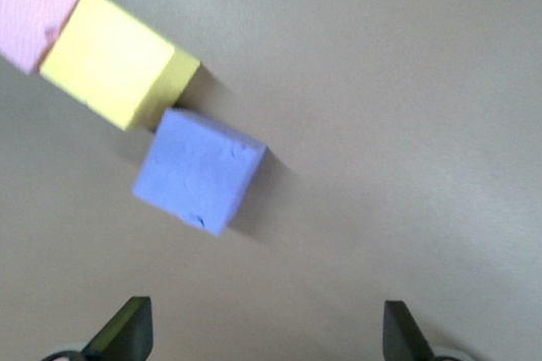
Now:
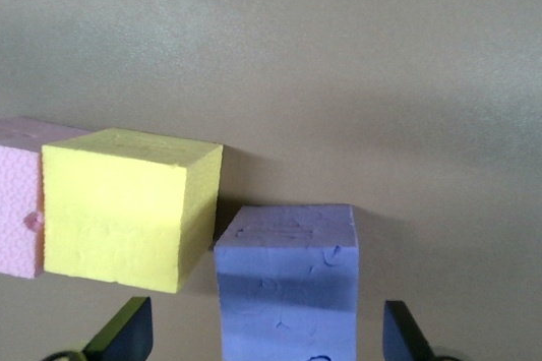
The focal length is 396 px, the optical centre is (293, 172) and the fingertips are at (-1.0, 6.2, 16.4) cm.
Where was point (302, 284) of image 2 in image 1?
[211, 162]
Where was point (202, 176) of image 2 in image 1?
[179, 68]
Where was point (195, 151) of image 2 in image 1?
[183, 49]
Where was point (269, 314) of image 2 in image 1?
[179, 173]
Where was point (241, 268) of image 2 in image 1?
[175, 131]
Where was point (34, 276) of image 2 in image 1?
[30, 70]
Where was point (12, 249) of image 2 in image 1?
[25, 42]
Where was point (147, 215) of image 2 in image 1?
[133, 67]
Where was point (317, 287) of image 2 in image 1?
[219, 168]
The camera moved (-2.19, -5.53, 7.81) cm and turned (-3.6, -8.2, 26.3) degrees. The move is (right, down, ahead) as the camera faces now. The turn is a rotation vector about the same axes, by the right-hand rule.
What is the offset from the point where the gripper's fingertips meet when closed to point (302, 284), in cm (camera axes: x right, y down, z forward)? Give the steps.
Match in image 1: (211, 162)
Lens distortion: small
Without the rotation = (211, 162) rotated by (3.6, 8.2, -26.3) degrees = (265, 162)
Parallax in y = 162 − 284 = -122 px
Pixels from centre = 162 − 172 = -10 px
Depth = (focal length × move down − pixels from centre × move ahead) ÷ parallax = (396 × (-5.53) − (-10) × 7.81) ÷ (-122) = (-2189.88 − (-78.1)) ÷ (-122) = -2111.78 ÷ (-122) = 17.3 cm
Right of the camera = (x − centre x) × depth ÷ focal length = (302 − 293) × 17.3 ÷ 396 = 0.4 cm
Down from the camera = (y − centre y) × depth ÷ focal length = (284 − 172) × 17.3 ÷ 396 = 4.9 cm
From the fingertips = (right, down, depth) − fingertips = (0.4, 4.9, 17.3) − (-1.0, 6.2, 16.4) = (1.4, -1.3, 0.9) cm
Between the fingers? maybe
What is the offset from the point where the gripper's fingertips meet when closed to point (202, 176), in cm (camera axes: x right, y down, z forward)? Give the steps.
Match in image 1: (179, 68)
Lens distortion: small
Without the rotation = (179, 68) rotated by (3.6, 8.2, -26.3) degrees = (197, 94)
Parallax in y = 94 − 176 = -82 px
Pixels from centre = 94 − 172 = -78 px
Depth = (focal length × move down − pixels from centre × move ahead) ÷ parallax = (396 × (-5.53) − (-78) × 7.81) ÷ (-82) = (-2189.88 − (-609.18)) ÷ (-82) = -1580.7 ÷ (-82) = 19.3 cm
Right of the camera = (x − centre x) × depth ÷ focal length = (202 − 293) × 19.3 ÷ 396 = -4.4 cm
Down from the camera = (y − centre y) × depth ÷ focal length = (176 − 172) × 19.3 ÷ 396 = 0.2 cm
From the fingertips = (right, down, depth) − fingertips = (-4.4, 0.2, 19.3) − (-1.0, 6.2, 16.4) = (-3.4, -6.0, 2.9) cm
Between the fingers? no
